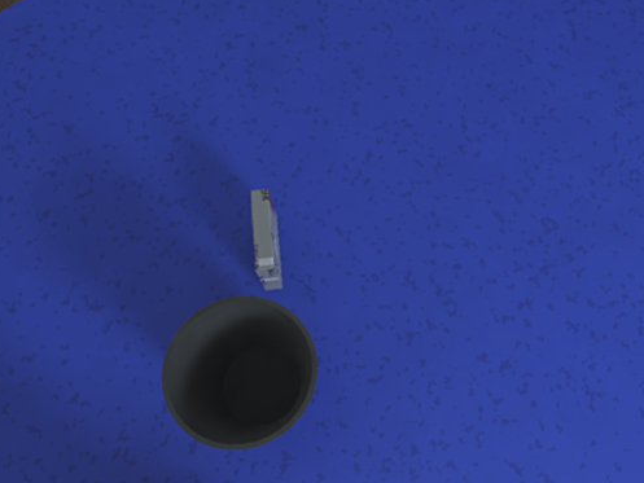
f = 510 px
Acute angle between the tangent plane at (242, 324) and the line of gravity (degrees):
9
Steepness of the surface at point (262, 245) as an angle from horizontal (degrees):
0
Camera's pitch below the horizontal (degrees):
68
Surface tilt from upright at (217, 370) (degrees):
10
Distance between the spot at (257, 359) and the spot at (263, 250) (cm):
8
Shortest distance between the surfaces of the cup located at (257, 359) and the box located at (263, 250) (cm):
3
